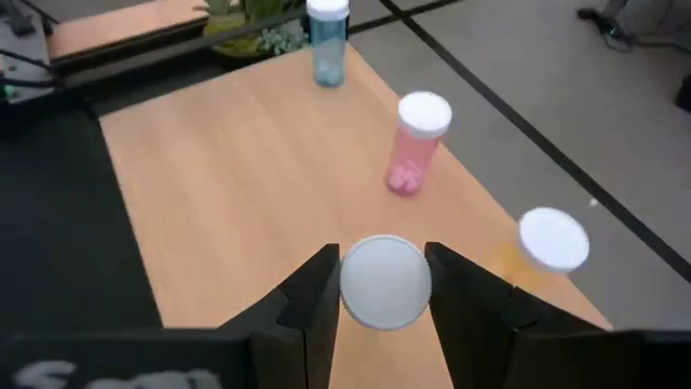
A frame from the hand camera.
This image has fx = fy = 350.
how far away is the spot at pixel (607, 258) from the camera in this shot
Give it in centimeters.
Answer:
128 cm.
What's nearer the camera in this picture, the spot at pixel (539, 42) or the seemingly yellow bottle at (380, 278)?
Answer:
The seemingly yellow bottle at (380, 278).
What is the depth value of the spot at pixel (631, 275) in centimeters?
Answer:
125 cm.
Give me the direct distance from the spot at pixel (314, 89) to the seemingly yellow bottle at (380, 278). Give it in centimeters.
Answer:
20 cm.
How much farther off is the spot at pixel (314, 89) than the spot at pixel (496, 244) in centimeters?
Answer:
6 cm.
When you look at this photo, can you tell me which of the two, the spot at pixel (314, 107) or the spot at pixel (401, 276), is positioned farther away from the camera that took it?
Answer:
The spot at pixel (314, 107).
